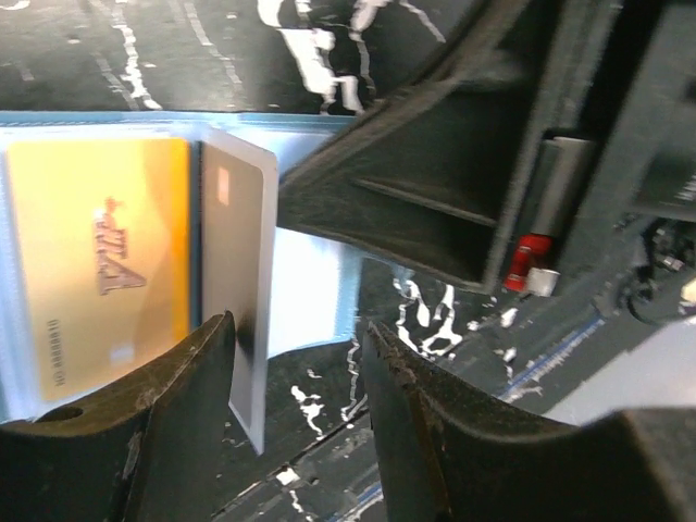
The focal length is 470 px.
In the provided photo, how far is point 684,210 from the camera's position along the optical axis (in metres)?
0.13

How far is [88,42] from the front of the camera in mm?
138

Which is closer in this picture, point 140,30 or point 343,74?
point 140,30

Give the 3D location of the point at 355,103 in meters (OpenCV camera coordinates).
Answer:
(0.003, -0.064, 0.194)

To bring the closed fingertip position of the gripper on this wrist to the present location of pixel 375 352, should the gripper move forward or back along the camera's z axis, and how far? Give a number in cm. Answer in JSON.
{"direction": "back", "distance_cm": 3.3}

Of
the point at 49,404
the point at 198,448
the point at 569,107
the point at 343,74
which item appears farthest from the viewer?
the point at 343,74

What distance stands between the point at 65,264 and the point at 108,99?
2.19 inches

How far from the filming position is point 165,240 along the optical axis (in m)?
0.16

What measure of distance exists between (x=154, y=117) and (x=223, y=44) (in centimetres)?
3.5

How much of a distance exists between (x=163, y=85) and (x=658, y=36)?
0.14 m

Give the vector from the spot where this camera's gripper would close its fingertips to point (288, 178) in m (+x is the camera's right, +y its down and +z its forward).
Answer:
(-0.003, -0.047, 0.010)

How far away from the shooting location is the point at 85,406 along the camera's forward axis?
0.235 feet

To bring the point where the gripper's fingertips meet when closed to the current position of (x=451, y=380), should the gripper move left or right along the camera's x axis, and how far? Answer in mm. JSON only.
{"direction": "right", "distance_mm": 37}

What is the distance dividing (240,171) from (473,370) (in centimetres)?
22.8

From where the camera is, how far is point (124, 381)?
0.09 meters

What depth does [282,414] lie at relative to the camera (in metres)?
0.24

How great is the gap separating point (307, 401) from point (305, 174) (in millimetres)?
136

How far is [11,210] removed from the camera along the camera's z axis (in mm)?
133

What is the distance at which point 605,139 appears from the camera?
0.12m

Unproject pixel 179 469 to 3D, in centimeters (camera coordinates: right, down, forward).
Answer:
(-3.0, 3.7, 8.1)

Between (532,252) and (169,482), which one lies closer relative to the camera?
(169,482)

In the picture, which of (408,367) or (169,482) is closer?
(169,482)

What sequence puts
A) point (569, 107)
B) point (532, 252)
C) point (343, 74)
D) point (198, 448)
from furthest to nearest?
point (343, 74), point (532, 252), point (569, 107), point (198, 448)

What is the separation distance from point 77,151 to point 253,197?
0.194ft

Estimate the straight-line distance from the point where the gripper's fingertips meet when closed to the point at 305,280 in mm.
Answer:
56

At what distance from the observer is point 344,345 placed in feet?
0.79

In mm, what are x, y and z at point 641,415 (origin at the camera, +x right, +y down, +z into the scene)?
(21, 11, 35)
